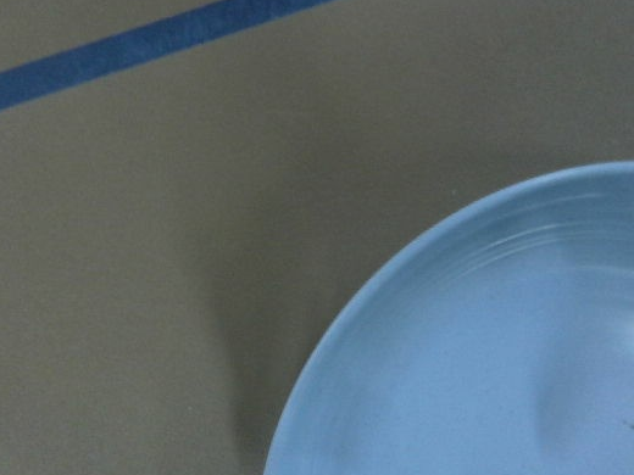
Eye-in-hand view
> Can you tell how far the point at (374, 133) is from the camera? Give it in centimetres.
16.4 centimetres
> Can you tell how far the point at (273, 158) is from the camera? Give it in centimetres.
16.2 centimetres
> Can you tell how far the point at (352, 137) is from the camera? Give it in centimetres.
16.4 centimetres
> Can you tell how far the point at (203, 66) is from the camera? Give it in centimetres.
15.9 centimetres
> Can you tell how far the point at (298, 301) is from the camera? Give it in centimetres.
16.6 centimetres
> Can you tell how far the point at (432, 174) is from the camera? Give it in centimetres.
16.7 centimetres
